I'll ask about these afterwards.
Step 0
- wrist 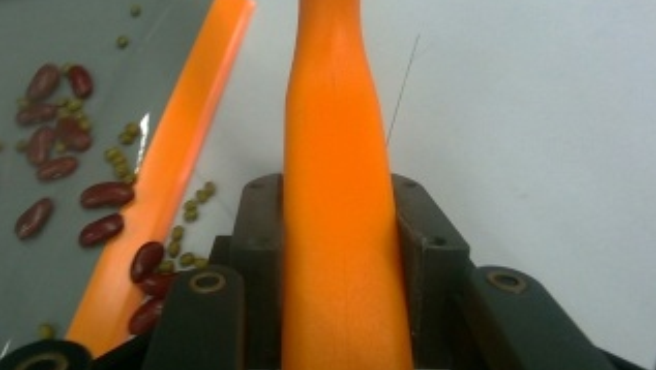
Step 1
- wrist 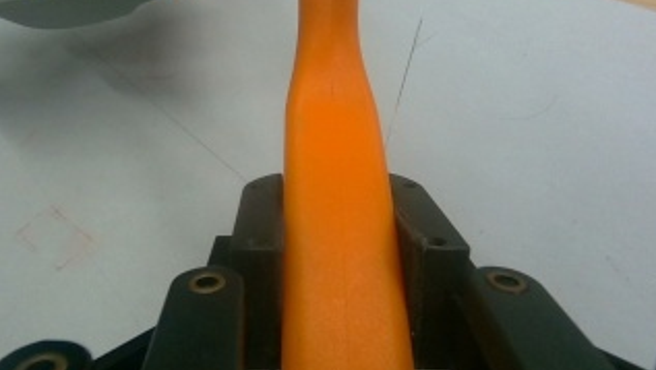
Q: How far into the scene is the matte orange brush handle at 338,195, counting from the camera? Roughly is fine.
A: 9 centimetres
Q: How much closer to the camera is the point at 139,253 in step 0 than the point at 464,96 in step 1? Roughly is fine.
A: 15 centimetres
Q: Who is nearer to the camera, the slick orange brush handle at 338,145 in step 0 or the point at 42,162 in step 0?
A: the slick orange brush handle at 338,145 in step 0
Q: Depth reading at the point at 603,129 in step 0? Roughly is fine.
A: 19 centimetres
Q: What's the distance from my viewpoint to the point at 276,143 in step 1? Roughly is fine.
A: 28 centimetres
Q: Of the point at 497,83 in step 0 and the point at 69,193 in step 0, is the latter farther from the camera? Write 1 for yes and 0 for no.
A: 0
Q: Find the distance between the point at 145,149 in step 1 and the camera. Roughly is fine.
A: 28 centimetres
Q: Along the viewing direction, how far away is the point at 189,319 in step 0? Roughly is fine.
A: 6 centimetres
